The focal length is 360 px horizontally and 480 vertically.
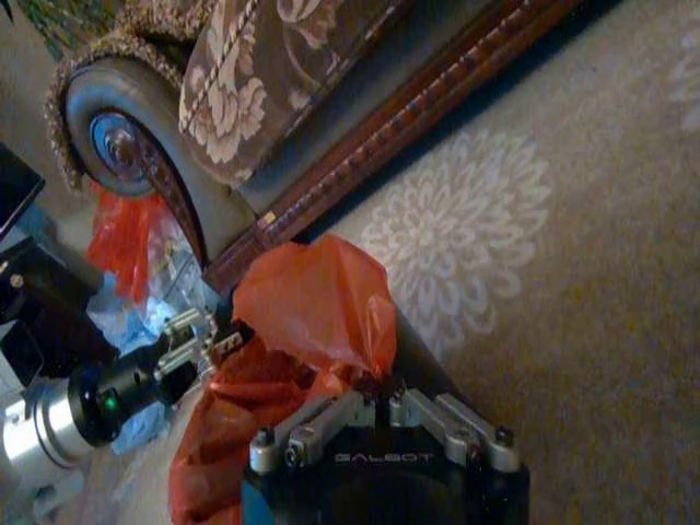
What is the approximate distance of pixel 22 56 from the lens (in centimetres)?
174.6

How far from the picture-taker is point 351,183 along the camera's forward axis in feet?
2.73

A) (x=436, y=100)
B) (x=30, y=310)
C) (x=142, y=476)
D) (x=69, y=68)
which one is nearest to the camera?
(x=436, y=100)

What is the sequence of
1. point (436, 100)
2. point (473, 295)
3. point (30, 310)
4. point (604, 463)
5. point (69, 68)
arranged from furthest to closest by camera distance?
point (30, 310) → point (69, 68) → point (436, 100) → point (473, 295) → point (604, 463)

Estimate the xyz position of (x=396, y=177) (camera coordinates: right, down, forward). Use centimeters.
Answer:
(10.8, -17.3, 89.7)

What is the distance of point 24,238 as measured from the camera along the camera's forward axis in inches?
77.42

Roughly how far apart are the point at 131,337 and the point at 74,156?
0.47 metres

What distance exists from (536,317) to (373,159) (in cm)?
44.5

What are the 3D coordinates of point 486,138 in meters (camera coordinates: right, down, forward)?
(0.270, -0.201, 0.727)

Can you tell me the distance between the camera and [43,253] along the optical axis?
6.564 feet

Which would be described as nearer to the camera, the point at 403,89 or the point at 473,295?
the point at 473,295

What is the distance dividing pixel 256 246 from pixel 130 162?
335 millimetres

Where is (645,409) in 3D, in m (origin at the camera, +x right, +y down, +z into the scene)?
(0.279, 0.100, 0.338)

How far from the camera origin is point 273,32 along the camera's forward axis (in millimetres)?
609

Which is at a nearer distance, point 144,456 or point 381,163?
point 381,163

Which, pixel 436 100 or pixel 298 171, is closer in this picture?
pixel 436 100

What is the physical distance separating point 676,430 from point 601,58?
1.664ft

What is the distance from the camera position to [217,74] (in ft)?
2.19

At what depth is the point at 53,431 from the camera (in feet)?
1.14

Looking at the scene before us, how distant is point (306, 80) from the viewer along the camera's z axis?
636 millimetres

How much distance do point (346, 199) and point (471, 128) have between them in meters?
0.38

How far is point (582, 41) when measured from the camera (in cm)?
67.1

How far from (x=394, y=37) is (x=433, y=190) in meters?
0.24
